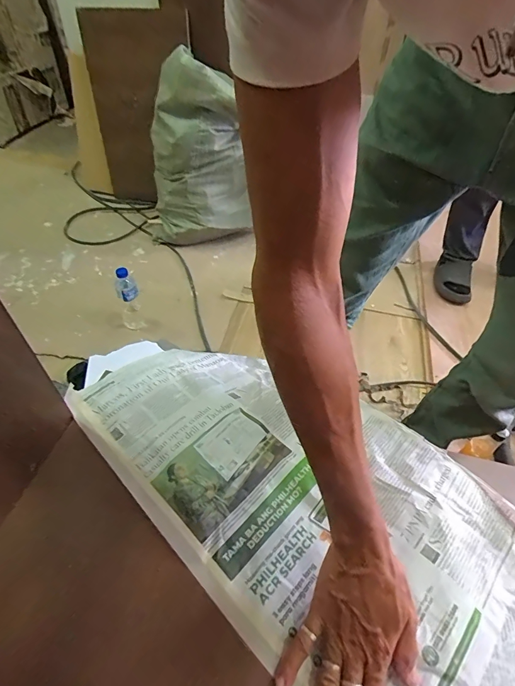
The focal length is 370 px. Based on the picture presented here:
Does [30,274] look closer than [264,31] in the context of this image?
No

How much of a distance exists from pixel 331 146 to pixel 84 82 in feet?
5.806

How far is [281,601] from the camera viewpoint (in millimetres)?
379

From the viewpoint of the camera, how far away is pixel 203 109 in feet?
3.831

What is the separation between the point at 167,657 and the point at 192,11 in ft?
5.681

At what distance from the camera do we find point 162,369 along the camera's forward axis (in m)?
0.568

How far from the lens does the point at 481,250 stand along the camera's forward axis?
53.06 inches

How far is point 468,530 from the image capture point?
428 millimetres

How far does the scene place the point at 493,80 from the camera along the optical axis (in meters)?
0.207

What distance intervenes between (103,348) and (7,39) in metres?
2.008

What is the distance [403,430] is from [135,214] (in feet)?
4.675

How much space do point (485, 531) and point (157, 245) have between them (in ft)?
4.392

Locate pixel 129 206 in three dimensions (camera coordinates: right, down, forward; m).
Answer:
(-0.550, -0.587, 1.567)

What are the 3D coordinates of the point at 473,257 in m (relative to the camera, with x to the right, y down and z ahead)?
(0.799, -0.315, 1.350)

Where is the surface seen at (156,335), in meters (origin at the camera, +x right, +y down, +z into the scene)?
(-0.329, -0.026, 1.191)

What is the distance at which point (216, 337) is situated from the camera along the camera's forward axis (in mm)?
1155

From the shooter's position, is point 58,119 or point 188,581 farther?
point 58,119

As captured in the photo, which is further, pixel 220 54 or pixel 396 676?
pixel 220 54

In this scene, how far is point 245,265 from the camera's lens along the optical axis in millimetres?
1404

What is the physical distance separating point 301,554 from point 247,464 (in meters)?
0.117

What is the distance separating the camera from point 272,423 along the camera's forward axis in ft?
1.667

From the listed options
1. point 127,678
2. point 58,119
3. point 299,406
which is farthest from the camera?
point 58,119

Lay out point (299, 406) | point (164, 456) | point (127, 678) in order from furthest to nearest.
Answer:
point (164, 456) > point (127, 678) > point (299, 406)
